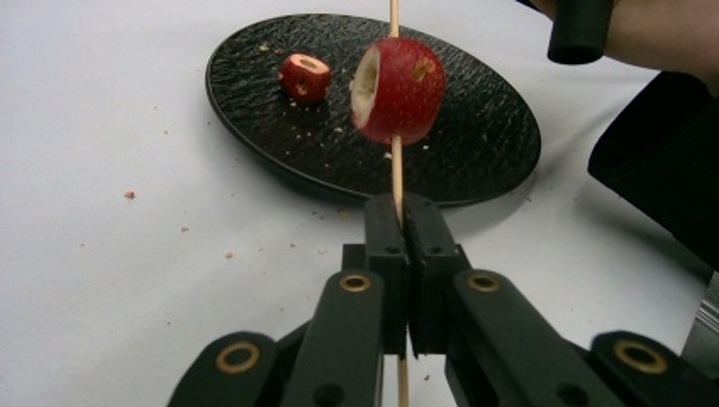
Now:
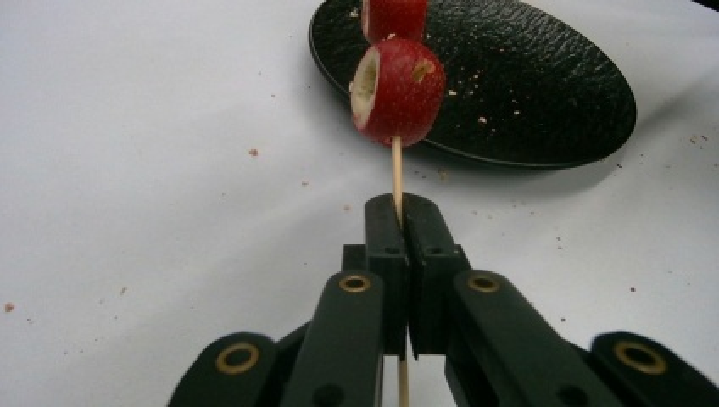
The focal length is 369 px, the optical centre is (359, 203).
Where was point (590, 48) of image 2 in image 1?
[502, 83]
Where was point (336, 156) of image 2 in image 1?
[227, 198]
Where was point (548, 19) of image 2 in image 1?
[464, 55]
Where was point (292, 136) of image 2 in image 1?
[180, 176]
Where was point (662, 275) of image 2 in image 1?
[564, 314]
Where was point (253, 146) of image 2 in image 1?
[131, 188]
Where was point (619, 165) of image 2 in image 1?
[529, 199]
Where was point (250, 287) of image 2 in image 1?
[94, 357]
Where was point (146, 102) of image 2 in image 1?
[9, 140]
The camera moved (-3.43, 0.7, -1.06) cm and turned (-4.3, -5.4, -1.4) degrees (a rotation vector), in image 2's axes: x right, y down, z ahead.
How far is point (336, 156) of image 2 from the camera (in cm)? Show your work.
Match in image 1: (227, 198)
Lens distortion: small
Without the rotation = (227, 198) rotated by (4.3, 5.4, 1.4) degrees = (265, 168)
Parallax in x = 265 − 336 = -71 px
Pixels from centre = 265 − 359 = -94 px
Depth = (focal length × move right − pixels from centre × move ahead) / parallax = (369 × (-3.43) − (-94) × (-1.06)) / (-71) = (-1265.67 − 99.64) / (-71) = -1365.31 / (-71) = 19.2 cm
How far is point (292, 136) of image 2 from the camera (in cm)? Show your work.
Match in image 1: (180, 176)
Lens distortion: small
Without the rotation = (180, 176) rotated by (4.3, 5.4, 1.4) degrees = (221, 146)
Parallax in x = 221 − 292 = -71 px
Pixels from centre = 221 − 359 = -138 px
Depth = (focal length × move right − pixels from centre × move ahead) / parallax = (369 × (-3.43) − (-138) × (-1.06)) / (-71) = (-1265.67 − 146.28) / (-71) = -1411.95 / (-71) = 19.9 cm
